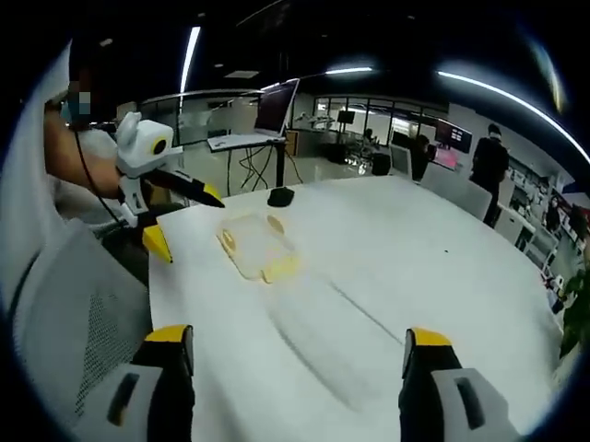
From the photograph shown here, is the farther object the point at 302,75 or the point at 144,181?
the point at 302,75

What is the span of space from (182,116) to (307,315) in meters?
5.209

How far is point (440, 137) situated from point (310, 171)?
216.6 cm

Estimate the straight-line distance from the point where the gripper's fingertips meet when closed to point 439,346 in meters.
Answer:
0.087

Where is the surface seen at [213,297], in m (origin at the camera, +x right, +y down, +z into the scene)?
(-0.117, 0.090, 0.249)

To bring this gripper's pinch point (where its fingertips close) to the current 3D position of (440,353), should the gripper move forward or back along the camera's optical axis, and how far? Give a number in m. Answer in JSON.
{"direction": "back", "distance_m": 0.069}

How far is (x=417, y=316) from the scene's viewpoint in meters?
0.234

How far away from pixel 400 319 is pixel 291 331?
15.7cm

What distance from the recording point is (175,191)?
0.254m

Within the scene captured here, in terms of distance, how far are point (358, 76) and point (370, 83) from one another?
13.41 inches

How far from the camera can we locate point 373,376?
0.166 metres

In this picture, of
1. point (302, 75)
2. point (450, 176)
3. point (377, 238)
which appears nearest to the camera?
point (377, 238)

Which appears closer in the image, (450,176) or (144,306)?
(144,306)

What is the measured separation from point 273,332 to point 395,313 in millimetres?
177

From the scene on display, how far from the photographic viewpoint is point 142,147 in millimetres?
164

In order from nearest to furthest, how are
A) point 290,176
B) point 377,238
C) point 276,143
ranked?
1. point 377,238
2. point 276,143
3. point 290,176

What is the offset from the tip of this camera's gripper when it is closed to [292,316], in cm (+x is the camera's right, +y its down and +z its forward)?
(-1.5, 5.1, 11.0)

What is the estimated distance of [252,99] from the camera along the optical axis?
3.851 metres

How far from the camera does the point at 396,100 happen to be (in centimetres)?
327.1

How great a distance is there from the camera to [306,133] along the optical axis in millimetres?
3848

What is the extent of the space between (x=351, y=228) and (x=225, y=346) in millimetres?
355

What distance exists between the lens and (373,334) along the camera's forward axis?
215mm

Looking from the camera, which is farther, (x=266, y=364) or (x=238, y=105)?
(x=238, y=105)

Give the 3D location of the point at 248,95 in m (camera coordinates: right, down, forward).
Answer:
(-1.164, -3.449, 3.786)

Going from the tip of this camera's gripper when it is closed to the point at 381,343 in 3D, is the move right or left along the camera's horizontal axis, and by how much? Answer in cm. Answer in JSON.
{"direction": "right", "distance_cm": 9.8}

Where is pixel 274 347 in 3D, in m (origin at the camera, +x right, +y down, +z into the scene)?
(-0.025, 0.131, 0.198)

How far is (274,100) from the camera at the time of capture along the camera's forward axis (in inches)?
26.21
